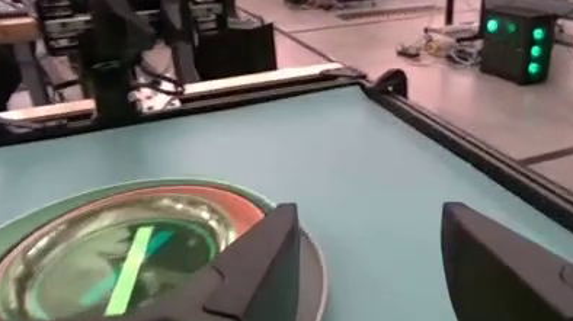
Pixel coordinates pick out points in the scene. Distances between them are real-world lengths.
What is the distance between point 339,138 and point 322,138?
0.021 meters

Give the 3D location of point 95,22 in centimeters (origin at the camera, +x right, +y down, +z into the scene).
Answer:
(-17.7, -12.9, 45.3)

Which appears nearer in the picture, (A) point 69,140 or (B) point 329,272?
(B) point 329,272

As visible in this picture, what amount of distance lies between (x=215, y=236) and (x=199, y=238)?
0.041ft

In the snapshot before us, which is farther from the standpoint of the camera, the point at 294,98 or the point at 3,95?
the point at 3,95

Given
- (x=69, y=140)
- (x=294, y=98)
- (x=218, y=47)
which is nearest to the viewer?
(x=69, y=140)

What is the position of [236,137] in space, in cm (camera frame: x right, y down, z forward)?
(-6.1, -2.9, 59.5)

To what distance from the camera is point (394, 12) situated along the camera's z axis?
5.027 metres

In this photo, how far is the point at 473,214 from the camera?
96mm

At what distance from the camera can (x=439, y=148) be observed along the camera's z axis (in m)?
0.526

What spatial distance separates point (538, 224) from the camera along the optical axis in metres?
0.384

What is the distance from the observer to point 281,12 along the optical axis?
5094 mm

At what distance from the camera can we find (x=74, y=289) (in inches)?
12.95

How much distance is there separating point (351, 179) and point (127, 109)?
344mm

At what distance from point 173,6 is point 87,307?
0.918 ft

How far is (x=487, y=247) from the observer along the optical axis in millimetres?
79

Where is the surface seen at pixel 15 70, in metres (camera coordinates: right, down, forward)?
(-1.083, -0.362, 1.976)

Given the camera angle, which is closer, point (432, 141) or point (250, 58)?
point (432, 141)

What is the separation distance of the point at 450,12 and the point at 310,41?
1358 millimetres

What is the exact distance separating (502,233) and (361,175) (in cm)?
40.4

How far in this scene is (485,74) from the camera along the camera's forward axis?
139.83 inches

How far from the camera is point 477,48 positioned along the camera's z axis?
3684 mm

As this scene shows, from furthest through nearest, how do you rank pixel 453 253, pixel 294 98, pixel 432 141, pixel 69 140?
pixel 294 98 > pixel 69 140 > pixel 432 141 > pixel 453 253
